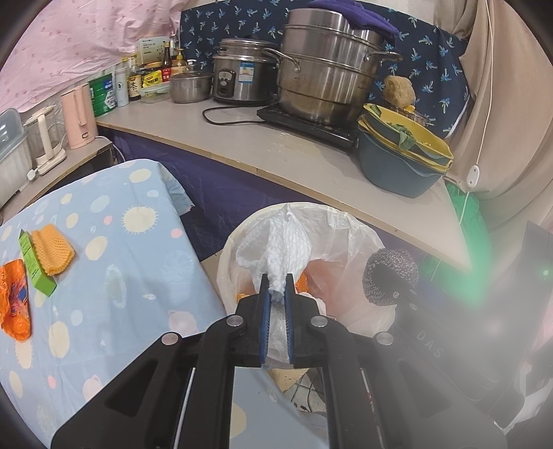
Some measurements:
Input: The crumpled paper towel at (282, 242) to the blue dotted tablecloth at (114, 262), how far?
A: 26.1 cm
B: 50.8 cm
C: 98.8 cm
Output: A
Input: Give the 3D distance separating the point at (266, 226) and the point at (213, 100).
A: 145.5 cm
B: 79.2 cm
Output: B
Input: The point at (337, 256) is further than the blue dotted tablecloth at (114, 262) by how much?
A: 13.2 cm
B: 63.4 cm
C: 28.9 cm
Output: A
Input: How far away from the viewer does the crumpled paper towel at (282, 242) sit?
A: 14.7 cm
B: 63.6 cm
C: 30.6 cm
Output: A
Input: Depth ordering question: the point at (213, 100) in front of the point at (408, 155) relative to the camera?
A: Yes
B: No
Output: B
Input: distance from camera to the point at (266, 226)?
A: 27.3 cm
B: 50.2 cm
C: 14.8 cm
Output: C
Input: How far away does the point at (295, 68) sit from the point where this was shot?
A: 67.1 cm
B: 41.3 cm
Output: B
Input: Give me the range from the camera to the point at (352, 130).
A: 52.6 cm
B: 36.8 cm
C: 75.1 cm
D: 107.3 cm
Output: A
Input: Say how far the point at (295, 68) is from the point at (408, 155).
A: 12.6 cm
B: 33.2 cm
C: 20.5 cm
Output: B
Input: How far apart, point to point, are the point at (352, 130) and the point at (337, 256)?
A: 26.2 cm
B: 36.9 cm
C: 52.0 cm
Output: B
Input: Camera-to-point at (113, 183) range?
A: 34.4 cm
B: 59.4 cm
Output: A
